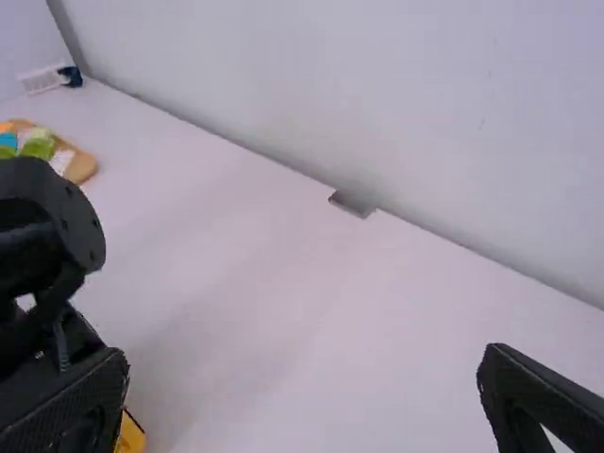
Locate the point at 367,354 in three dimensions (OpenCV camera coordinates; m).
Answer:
(0.066, 0.126, 0.376)

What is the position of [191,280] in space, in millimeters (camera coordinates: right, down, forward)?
(-134, 60, 443)

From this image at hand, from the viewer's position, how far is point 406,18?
1.248ft

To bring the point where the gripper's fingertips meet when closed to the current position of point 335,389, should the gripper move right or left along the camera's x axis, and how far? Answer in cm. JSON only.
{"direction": "right", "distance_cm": 3.0}

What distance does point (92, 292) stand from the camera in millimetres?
432

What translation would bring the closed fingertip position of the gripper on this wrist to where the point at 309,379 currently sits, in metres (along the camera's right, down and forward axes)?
(0.005, 0.110, 0.264)

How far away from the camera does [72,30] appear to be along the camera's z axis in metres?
0.815

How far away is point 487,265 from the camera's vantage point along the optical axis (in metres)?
0.456

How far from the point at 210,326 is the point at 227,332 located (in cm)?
2.1

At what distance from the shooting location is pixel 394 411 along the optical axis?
338mm

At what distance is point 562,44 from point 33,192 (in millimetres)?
405

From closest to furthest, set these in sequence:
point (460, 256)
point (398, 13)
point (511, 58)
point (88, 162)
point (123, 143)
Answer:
point (511, 58) < point (398, 13) < point (460, 256) < point (88, 162) < point (123, 143)

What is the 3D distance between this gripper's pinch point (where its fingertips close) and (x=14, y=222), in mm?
169

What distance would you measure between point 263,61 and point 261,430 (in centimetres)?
47.1

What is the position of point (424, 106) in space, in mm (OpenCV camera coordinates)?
(139, -144, 425)

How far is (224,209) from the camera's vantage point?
529mm

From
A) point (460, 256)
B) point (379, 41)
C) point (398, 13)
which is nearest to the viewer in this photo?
point (398, 13)

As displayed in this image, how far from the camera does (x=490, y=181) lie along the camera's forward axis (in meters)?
0.428

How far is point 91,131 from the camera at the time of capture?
0.679m

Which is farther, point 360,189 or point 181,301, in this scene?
point 360,189

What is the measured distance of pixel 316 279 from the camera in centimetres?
44.3

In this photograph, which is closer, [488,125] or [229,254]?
[488,125]

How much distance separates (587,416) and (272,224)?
0.459 m

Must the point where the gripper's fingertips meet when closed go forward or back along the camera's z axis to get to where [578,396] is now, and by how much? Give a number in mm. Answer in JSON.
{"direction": "back", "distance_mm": 31}

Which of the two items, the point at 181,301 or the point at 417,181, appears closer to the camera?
the point at 181,301

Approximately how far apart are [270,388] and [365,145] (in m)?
0.331

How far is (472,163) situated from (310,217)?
216 mm
